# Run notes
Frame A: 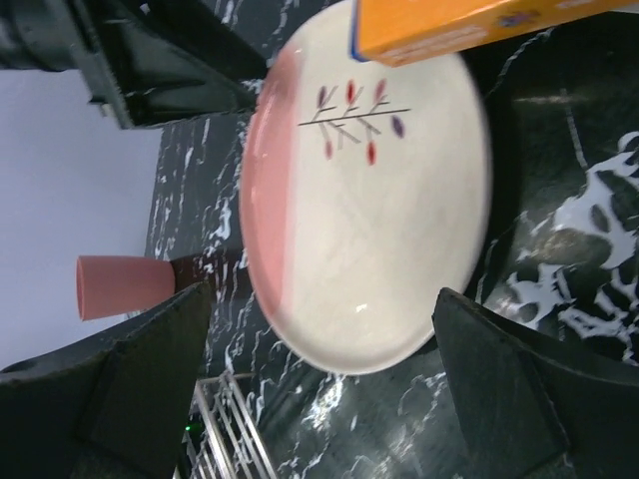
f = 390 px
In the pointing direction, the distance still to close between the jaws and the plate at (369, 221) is 0.063 meters.
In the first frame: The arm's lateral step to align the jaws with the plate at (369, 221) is 0.027 meters right.
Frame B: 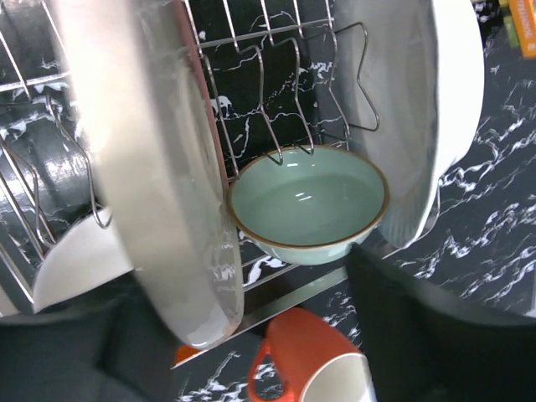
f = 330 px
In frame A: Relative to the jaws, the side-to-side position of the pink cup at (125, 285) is 0.230 meters left.
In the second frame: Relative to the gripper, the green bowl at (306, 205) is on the right.
